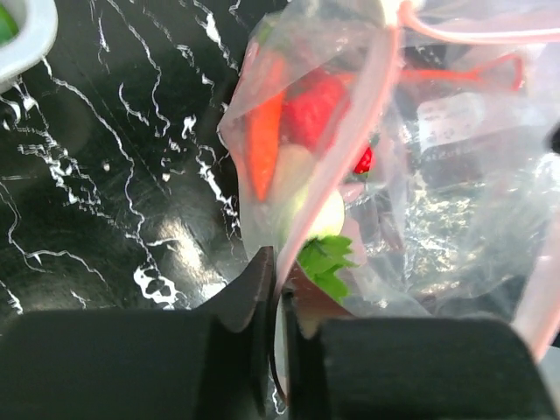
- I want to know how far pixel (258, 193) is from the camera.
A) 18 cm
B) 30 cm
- B
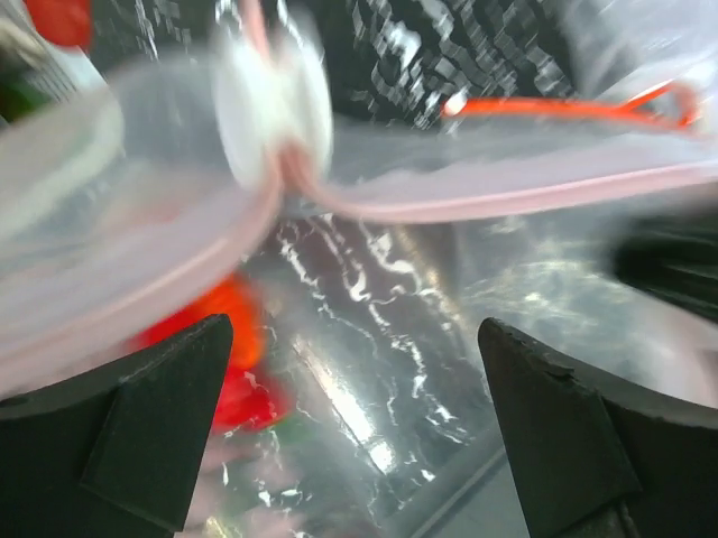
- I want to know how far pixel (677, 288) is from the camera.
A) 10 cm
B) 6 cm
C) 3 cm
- A
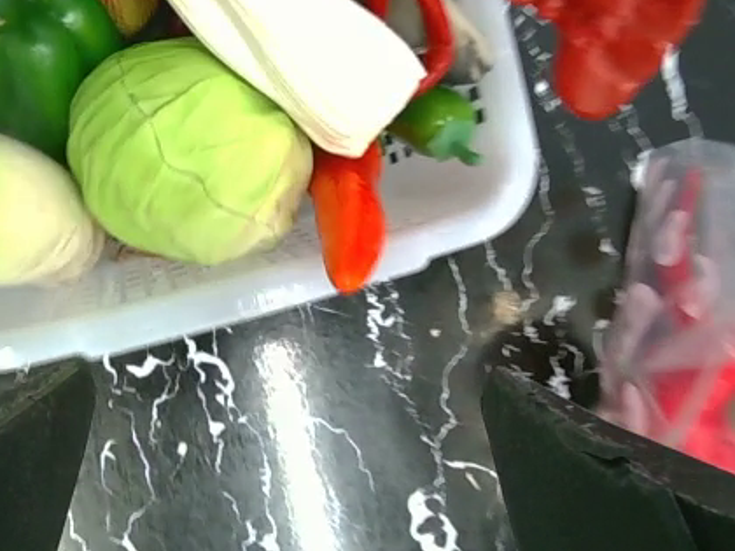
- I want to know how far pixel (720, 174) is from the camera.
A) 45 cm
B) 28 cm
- A
